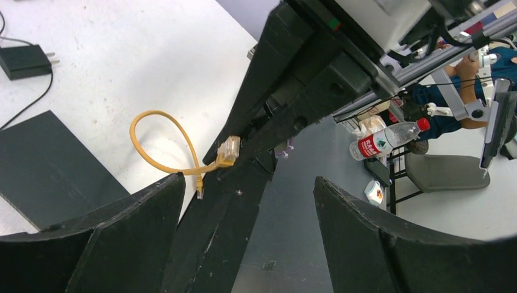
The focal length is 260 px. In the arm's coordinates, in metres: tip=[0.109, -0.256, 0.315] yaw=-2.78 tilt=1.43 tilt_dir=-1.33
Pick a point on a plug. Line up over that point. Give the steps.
Plug: pixel (25, 63)
Spot straight below the gripper: (115, 244)
Offset right in the picture ≈ -0.171 m
Offset up in the picture ≈ 0.209 m
Picture right, in the arm's axes = (cos(yaw), sin(yaw)) = (cos(-2.78), sin(-2.78)) = (-0.935, -0.354)
Picture up, in the arm's axes = (-sin(yaw), cos(yaw)) = (0.354, -0.935)
Move = offset right · picture right + offset up · picture up = -0.171 · (-0.935, -0.354) + 0.209 · (0.354, -0.935) = (0.234, -0.135) m
New position = tip + move = (0.109, -0.256) + (0.234, -0.135) = (0.343, -0.391) m
Distance to move = √(0.234² + (-0.135)²) = 0.270 m
Lined up before the move (within 0.02 m)? 0.270 ≥ 0.02, so no
